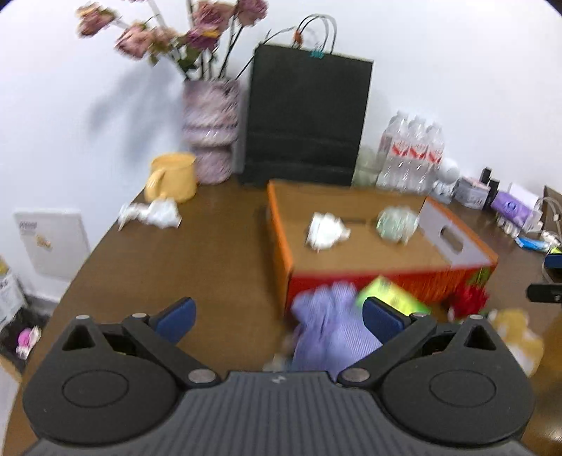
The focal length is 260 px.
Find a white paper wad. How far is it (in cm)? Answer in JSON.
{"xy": [327, 232], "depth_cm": 40.2}
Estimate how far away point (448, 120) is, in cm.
62.2
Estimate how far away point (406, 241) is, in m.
0.430
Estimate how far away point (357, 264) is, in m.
0.379
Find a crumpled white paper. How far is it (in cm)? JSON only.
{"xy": [155, 214], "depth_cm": 41.7}
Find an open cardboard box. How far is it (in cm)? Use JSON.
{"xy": [460, 242], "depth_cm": 37.9}
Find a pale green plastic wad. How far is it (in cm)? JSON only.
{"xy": [397, 225], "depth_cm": 42.2}
